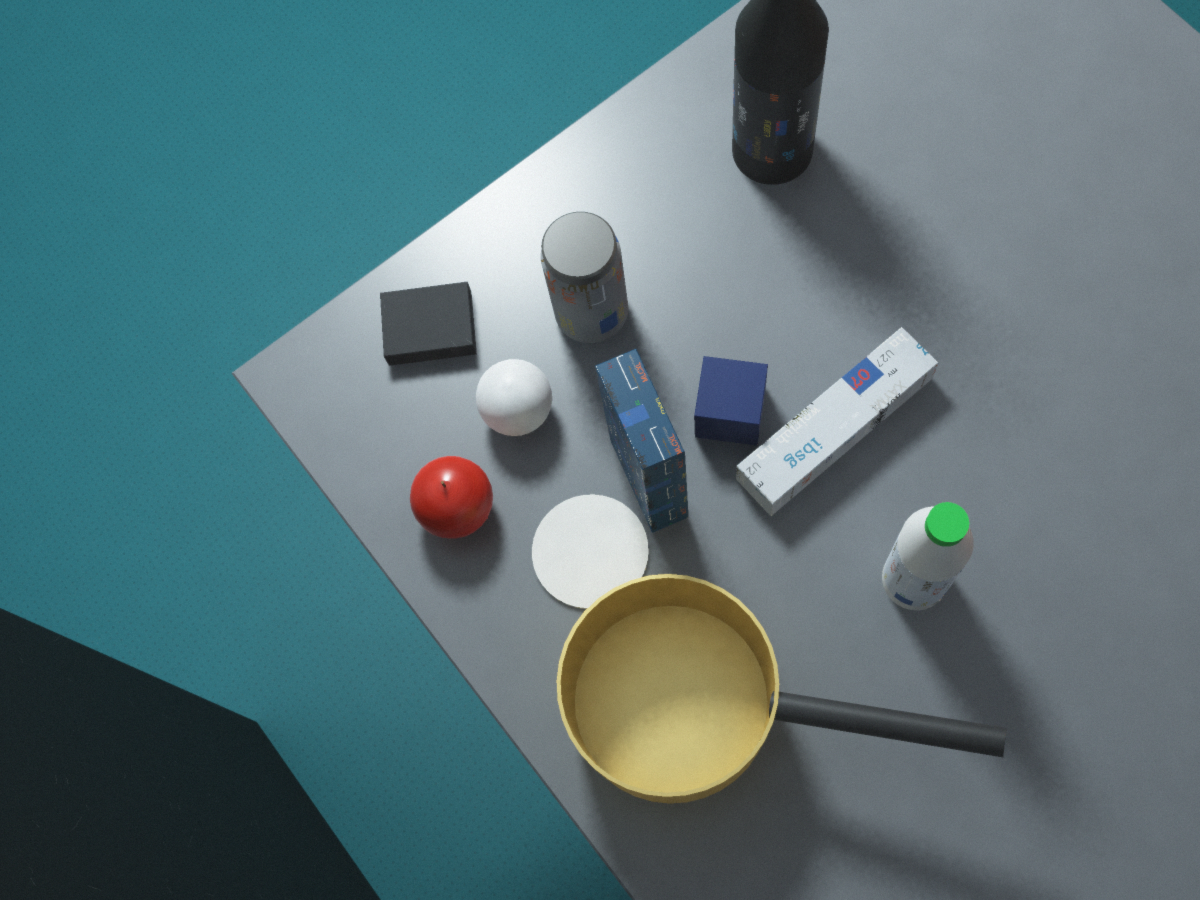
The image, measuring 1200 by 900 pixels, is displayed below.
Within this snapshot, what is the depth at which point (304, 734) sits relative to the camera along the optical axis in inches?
83.35

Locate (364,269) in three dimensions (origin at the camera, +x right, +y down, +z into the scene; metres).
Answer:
(-0.398, -0.305, 2.362)

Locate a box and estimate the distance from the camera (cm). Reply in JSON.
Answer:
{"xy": [644, 440], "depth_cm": 104.5}

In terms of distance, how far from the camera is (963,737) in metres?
1.014

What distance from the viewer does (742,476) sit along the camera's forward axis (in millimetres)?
1188

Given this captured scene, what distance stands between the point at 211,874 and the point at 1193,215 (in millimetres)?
1117

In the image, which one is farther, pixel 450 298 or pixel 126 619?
pixel 126 619

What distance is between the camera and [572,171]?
4.346ft

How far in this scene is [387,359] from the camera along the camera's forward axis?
4.133 feet

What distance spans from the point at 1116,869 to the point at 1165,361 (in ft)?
1.425

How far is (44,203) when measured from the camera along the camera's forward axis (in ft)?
8.043

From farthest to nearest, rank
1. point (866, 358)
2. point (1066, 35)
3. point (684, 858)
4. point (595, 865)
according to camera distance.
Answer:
1. point (595, 865)
2. point (1066, 35)
3. point (866, 358)
4. point (684, 858)

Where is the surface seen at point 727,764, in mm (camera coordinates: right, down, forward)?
(103, 255, 1134)

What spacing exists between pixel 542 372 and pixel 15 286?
153.7 cm

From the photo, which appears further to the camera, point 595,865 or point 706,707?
point 595,865

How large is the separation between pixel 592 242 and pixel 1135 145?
20.89 inches

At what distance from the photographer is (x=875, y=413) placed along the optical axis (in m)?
1.185

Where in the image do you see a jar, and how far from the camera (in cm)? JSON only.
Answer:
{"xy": [585, 276], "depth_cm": 114.1}

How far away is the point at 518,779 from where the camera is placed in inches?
81.56
